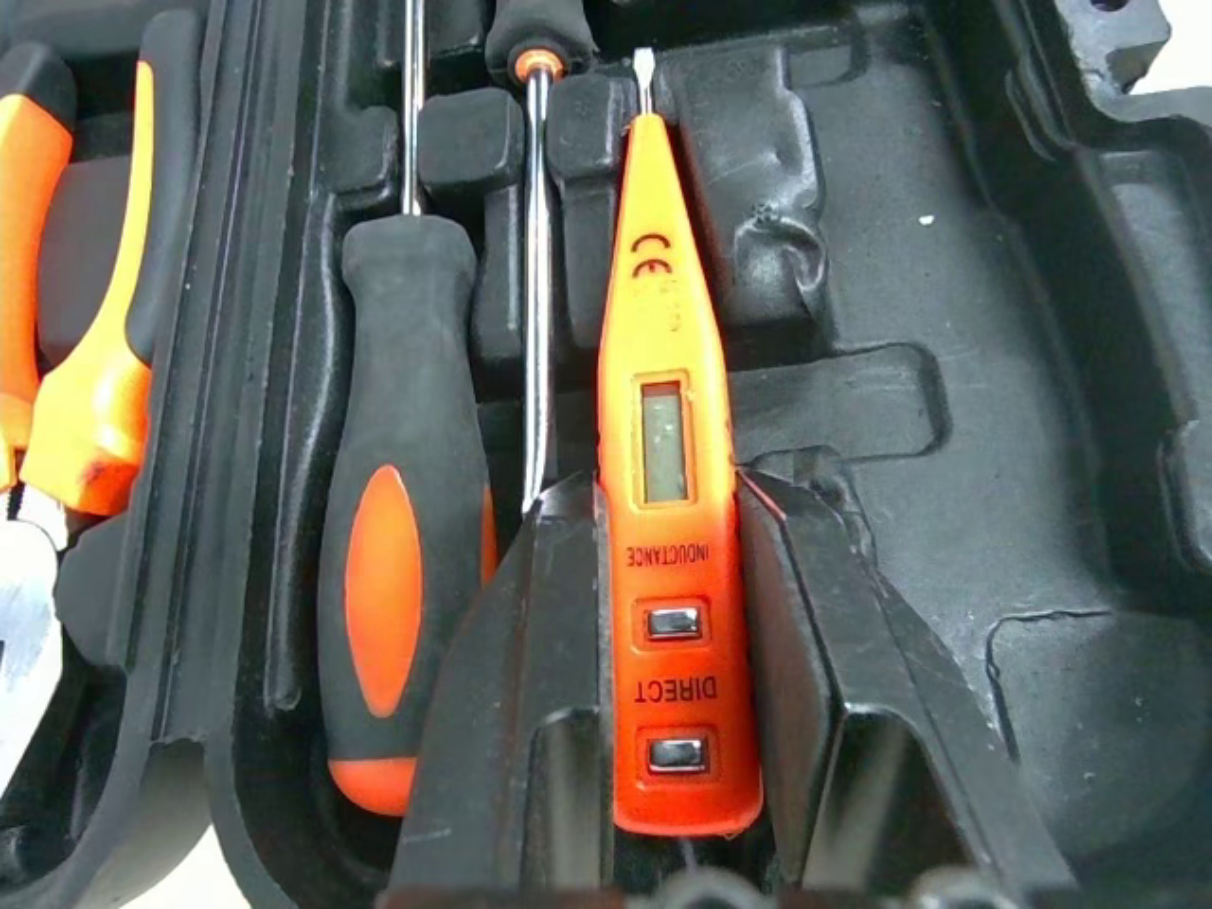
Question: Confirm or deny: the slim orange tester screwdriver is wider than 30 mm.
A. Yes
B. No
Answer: B.

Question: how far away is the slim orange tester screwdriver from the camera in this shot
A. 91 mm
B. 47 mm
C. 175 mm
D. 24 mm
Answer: A.

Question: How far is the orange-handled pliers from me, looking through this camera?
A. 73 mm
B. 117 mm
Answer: B.

